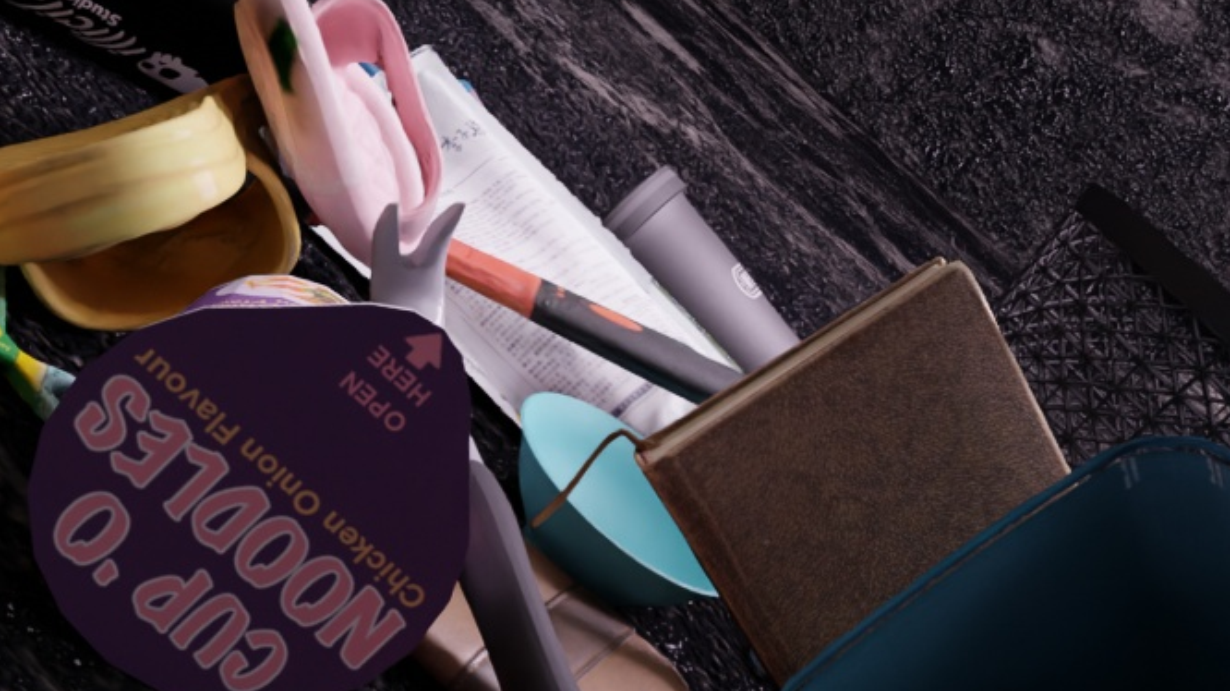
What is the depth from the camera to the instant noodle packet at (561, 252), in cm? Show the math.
Opposite edges: (427, 46), (728, 365)
Real span across the line of sight ≈ 22.1 cm
Span in pixels = √((728 - 427)² + (365 - 46)²) = 439 px
Focal length ≈ 1690 px
Depth = focal length · real span / span in pixels = 1690 · 22.1 / 439 = 85.1 cm
